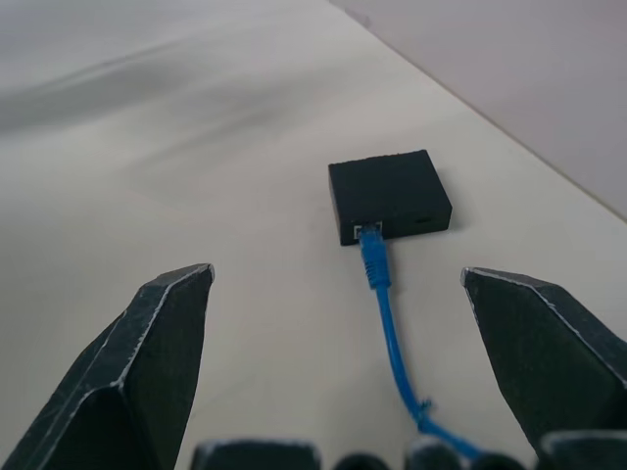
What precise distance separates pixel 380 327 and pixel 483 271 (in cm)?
7.6

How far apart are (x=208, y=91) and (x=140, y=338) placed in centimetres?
26.6

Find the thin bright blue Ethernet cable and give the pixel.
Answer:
(389, 346)

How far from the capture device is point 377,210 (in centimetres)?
18.4

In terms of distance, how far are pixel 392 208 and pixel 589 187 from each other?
0.372 ft

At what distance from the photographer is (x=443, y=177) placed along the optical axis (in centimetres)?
21.6

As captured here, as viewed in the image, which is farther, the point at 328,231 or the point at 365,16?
the point at 365,16

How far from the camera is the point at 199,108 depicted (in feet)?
0.92

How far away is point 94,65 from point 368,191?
296mm

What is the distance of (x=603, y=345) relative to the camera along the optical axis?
0.06 m

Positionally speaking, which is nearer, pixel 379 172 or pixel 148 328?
pixel 148 328

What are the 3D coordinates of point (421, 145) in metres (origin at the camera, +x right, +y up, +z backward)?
(0.069, 0.054, -0.235)

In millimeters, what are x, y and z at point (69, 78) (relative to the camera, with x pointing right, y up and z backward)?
(-207, 134, -330)

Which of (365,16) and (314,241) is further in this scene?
(365,16)

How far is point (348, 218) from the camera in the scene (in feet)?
0.60

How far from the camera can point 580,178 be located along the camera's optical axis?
0.688 feet

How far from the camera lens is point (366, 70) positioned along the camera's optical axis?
0.30 m

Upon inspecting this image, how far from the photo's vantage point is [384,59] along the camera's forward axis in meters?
0.30
